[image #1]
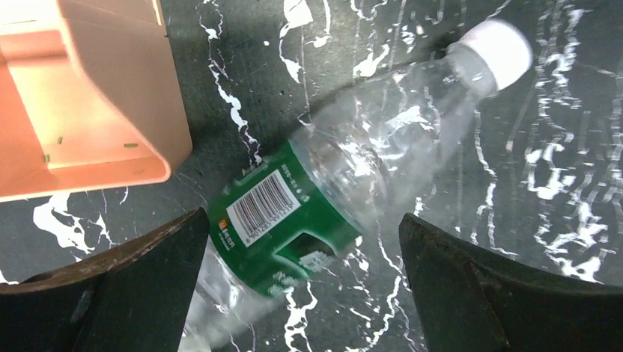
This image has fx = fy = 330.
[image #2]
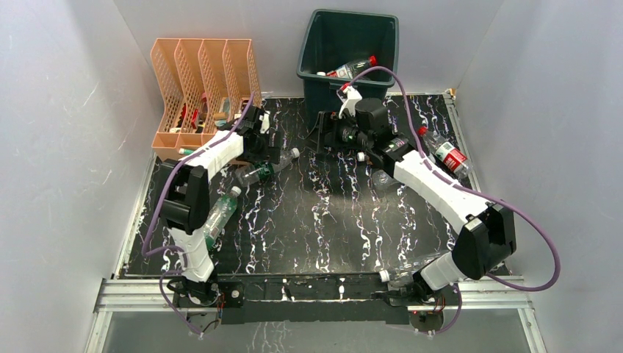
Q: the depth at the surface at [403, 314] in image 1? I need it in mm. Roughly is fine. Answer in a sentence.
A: The distance from the camera to the surface at [403, 314] in image 1 is 243 mm.
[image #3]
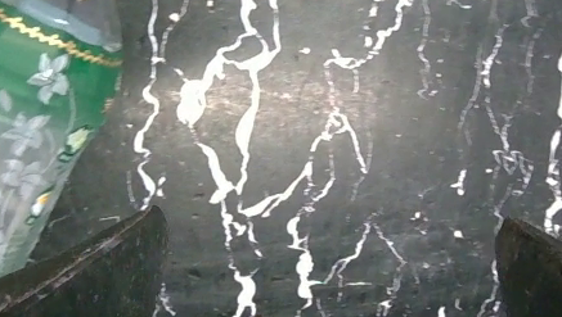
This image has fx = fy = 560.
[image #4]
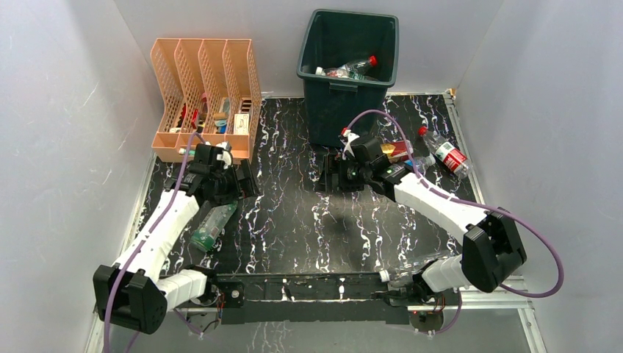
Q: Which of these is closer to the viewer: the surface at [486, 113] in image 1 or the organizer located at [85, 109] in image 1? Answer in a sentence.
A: Comparing the surface at [486, 113] in image 1 with the organizer located at [85, 109] in image 1, the nearer to the camera is the organizer located at [85, 109] in image 1.
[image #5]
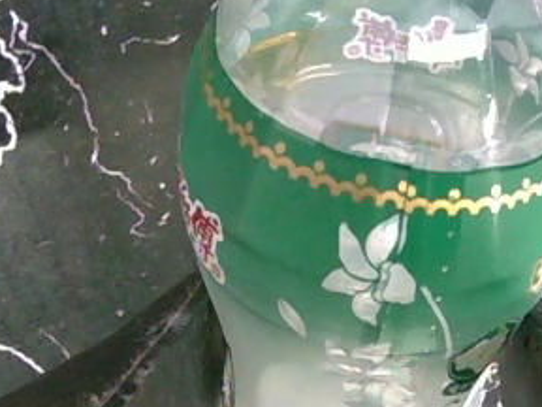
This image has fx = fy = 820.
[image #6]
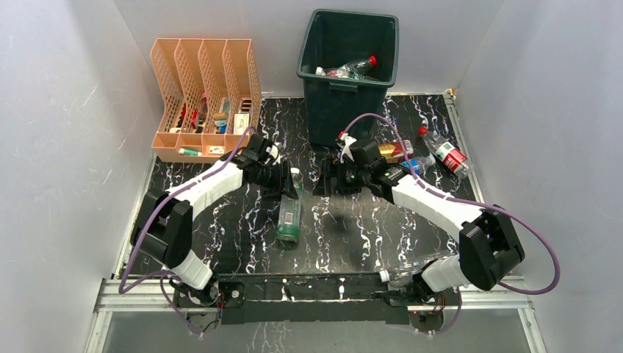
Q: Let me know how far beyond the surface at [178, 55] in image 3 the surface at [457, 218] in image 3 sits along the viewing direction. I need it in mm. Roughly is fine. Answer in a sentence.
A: The surface at [457, 218] in image 3 is more remote from the camera than the surface at [178, 55] in image 3 by 77 mm.
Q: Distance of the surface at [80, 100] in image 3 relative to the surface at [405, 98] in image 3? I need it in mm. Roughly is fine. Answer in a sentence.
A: A string stretched from the surface at [405, 98] in image 3 to the surface at [80, 100] in image 3 would measure 163 mm.
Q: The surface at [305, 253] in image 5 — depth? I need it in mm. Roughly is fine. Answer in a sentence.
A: The surface at [305, 253] in image 5 appears at a camera distance of 100 mm.
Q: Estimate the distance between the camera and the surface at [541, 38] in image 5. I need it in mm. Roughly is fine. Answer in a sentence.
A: Along the camera's viewing axis, the surface at [541, 38] in image 5 is 96 mm out.
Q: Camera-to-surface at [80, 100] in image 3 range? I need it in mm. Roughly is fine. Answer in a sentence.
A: Looking through the camera, the surface at [80, 100] in image 3 is about 186 mm away.
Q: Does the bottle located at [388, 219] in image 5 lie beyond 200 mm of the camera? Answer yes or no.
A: no
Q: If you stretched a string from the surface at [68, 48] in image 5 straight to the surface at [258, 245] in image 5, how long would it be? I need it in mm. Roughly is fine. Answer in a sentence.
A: The 3D distance between the surface at [68, 48] in image 5 and the surface at [258, 245] in image 5 comes to 92 mm.
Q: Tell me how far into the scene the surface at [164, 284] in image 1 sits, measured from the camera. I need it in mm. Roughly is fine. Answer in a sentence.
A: The surface at [164, 284] in image 1 has a depth from the camera of 105 mm.
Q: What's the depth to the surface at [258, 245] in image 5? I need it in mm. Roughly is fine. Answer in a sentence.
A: The camera is separated from the surface at [258, 245] in image 5 by 103 mm.
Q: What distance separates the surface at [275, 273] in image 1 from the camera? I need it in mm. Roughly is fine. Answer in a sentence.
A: The surface at [275, 273] in image 1 sits 146 mm from the camera.
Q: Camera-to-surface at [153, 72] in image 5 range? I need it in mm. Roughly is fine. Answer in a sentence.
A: Looking through the camera, the surface at [153, 72] in image 5 is about 187 mm away.
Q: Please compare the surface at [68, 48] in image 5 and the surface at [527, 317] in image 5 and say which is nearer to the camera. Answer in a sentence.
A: Depth-wise, of the surface at [68, 48] in image 5 and the surface at [527, 317] in image 5, the nearer is the surface at [527, 317] in image 5.
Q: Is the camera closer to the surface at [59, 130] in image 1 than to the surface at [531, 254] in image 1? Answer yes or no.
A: yes
